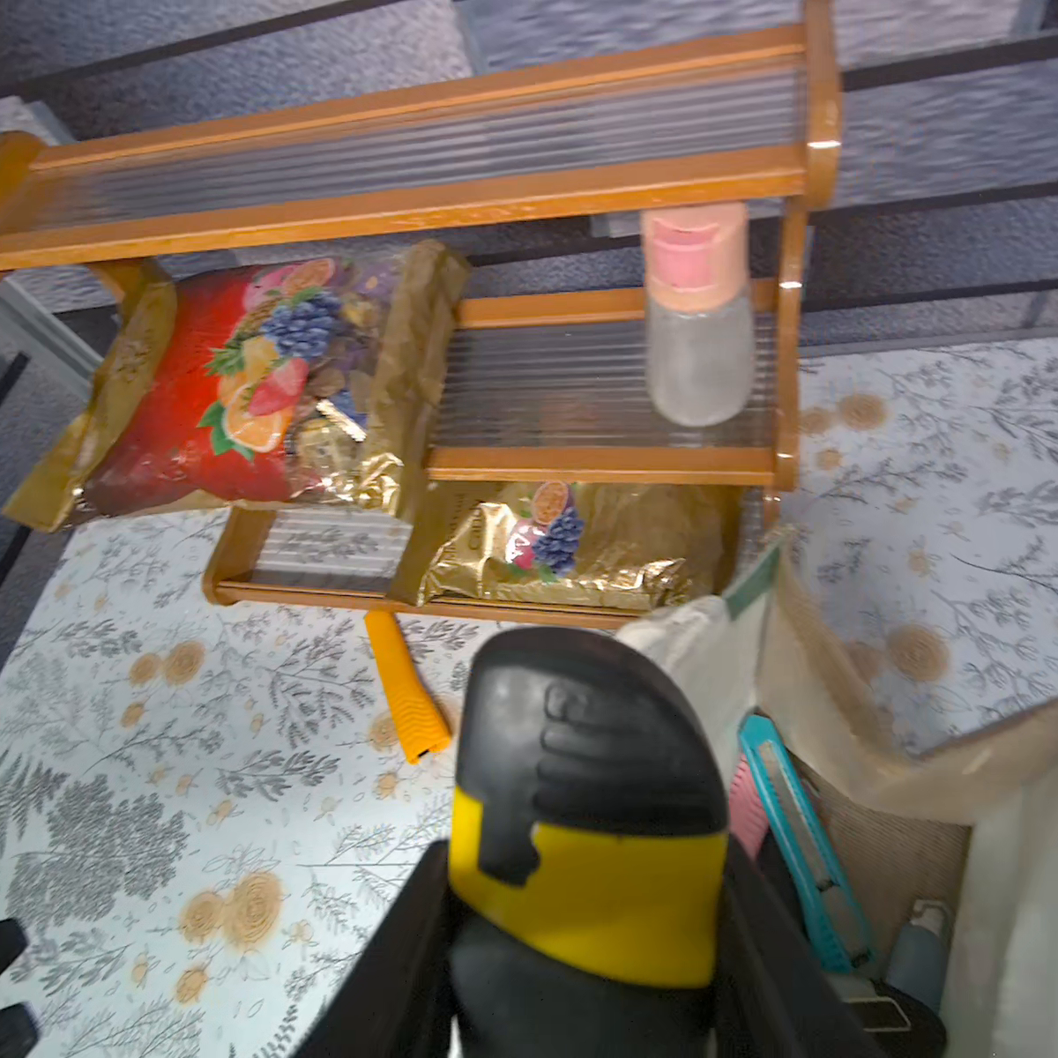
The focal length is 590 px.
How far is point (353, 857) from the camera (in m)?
0.429
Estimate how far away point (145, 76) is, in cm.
43.4
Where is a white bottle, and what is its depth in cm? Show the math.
Pixel: (699, 317)
Edges: (646, 317), (752, 313)
Size in pixels = √((752 − 646)² + (317 − 313)²) = 106 px
Physical size ≈ 5.5 cm
Distance = focal length × physical size / size in pixels = 590 × 5.5 / 106 = 30.6 cm
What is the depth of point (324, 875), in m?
0.427
